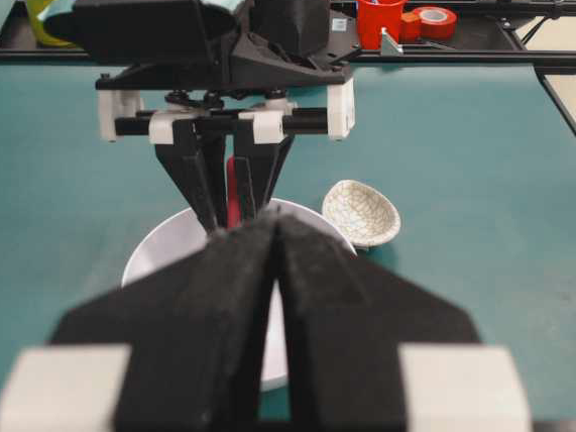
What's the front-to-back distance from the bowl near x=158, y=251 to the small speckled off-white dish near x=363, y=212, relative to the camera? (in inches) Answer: The offset in depth of the small speckled off-white dish near x=363, y=212 relative to the bowl near x=158, y=251 is 2.7 inches.
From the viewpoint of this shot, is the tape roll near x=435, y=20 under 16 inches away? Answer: Nope.
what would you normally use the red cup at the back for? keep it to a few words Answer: holding drinks
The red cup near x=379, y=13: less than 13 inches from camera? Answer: Nope.
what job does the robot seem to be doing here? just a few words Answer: moving a red object at a plate
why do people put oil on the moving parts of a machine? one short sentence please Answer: oil cuts down friction so the parts move smoothly and wear out more slowly.
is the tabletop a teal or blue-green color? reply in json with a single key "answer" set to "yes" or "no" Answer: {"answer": "yes"}
